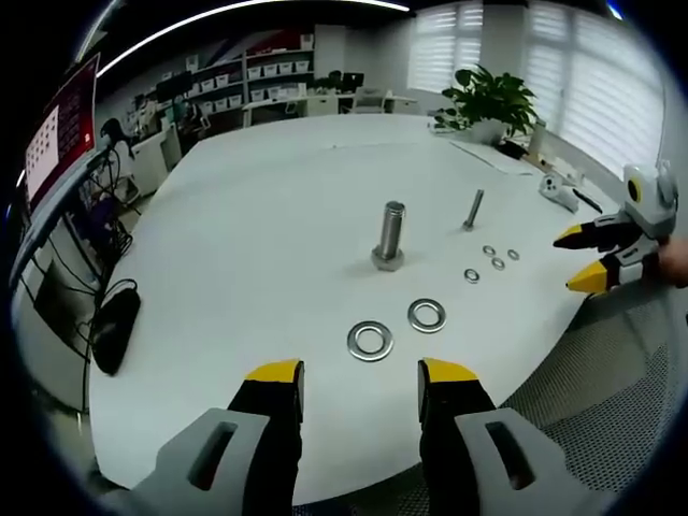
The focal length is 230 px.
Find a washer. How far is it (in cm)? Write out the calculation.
Location: (363, 327)
Edge pixels: (347, 341), (392, 341)
Apparent span = 392 - 347 = 45 px
Physical span: about 3.7 cm
Depth = focal length * physical span / apparent span = 230 * 3.7 / 45 = 18.9 cm
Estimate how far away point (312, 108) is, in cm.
229.0
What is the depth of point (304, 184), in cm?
36.9
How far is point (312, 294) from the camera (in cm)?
21.0
